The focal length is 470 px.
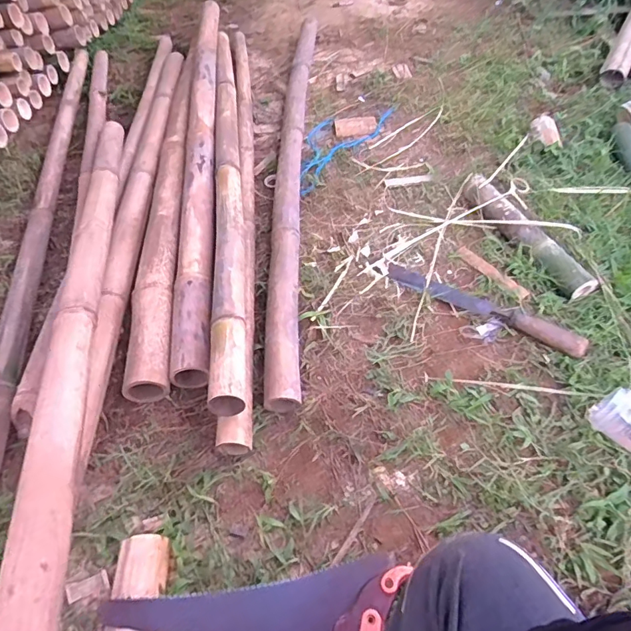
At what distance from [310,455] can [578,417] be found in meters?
0.479

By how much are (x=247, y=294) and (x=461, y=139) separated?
876mm

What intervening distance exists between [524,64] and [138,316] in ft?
5.304

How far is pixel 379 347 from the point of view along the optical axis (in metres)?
0.961

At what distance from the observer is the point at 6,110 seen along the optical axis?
1.615 meters

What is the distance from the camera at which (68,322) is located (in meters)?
0.782

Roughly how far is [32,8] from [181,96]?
74.9 cm

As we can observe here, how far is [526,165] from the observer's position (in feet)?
4.300

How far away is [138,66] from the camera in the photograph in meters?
2.039

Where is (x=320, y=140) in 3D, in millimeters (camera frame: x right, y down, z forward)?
(18, -567, 1487)

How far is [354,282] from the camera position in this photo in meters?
1.087

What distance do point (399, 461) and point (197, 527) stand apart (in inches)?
13.75

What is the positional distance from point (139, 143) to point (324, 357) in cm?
100.7

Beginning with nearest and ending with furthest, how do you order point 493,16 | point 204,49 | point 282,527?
point 282,527 → point 204,49 → point 493,16

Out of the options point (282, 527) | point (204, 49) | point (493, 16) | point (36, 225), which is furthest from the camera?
point (493, 16)

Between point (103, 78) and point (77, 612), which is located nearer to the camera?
point (77, 612)

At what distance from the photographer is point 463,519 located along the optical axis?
73.8 cm

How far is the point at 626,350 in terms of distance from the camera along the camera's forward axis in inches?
35.08

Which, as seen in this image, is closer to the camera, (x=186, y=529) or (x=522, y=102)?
(x=186, y=529)

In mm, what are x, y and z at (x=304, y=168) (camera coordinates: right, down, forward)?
(-32, -432, 1351)

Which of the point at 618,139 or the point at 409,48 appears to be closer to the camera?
the point at 618,139

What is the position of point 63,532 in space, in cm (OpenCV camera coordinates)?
(-28.4, 24.3, 54.2)

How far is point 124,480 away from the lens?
808 millimetres
